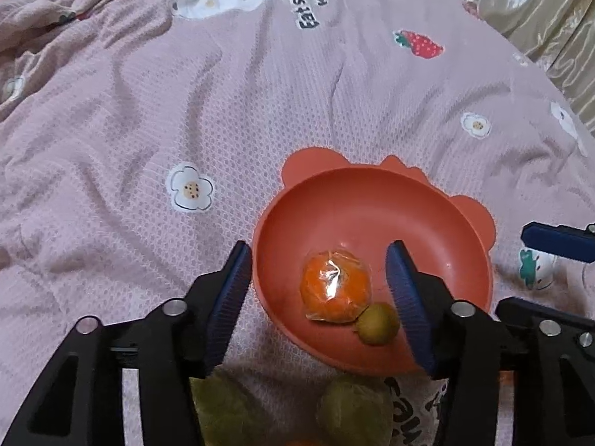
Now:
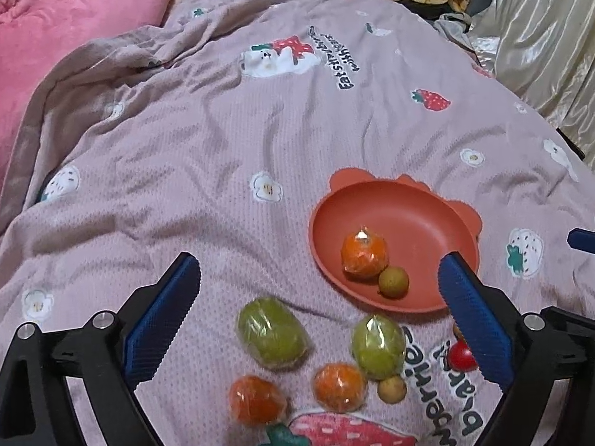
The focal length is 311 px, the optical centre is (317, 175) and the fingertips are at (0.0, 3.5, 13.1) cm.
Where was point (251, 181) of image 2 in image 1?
[168, 179]
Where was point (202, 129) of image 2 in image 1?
[106, 102]
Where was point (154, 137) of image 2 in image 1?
[48, 121]
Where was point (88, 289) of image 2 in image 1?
[0, 343]
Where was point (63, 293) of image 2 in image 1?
out of view
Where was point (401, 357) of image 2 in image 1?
[386, 419]
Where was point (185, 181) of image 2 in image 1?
[77, 190]
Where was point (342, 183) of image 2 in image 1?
[300, 175]
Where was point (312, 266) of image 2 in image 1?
[260, 308]
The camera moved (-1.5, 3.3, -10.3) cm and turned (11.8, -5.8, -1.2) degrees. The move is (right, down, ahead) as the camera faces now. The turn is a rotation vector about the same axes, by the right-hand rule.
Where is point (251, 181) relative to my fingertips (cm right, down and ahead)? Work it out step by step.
Match in image 1: (168, 179)
Lens distortion: large, but it mostly cancels out here
Without the rotation = (168, 179) rotated by (-11.8, 5.8, 1.2) degrees = (202, 240)
Shift in y = 240 − 181 = 59 px
Pixels from centre = 240 − 175 = 65 px
Depth = (focal length × move down − pixels from centre × move ahead) ÷ shift = (311 × 3.3 − 65 × (-10.3)) ÷ 59 = (1026.3 − (-669.5)) ÷ 59 = 1695.8 ÷ 59 = 28.7 cm
Right of the camera = (x − centre x) × depth ÷ focal length = (251 − 317) × 28.7 ÷ 311 = -6.1 cm
Down from the camera = (y − centre y) × depth ÷ focal length = (181 − 175) × 28.7 ÷ 311 = 0.6 cm
Offset = (right, down, depth) − fingertips = (-6.1, 0.6, 28.7) − (0.0, 3.5, 13.1) = (-6.1, -2.9, 15.6) cm
Between the fingers? no
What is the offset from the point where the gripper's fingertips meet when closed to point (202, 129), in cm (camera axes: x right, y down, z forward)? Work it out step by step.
Match in image 1: (106, 102)
Lens distortion: too large to triangulate
Estimated depth ≈ 32.2 cm
Right of the camera ≈ -12.6 cm
Down from the camera ≈ -5.0 cm
Offset = (right, down, depth) − fingertips = (-12.6, -5.0, 32.2) − (0.0, 3.5, 13.1) = (-12.6, -8.5, 19.1) cm
Between the fingers? no
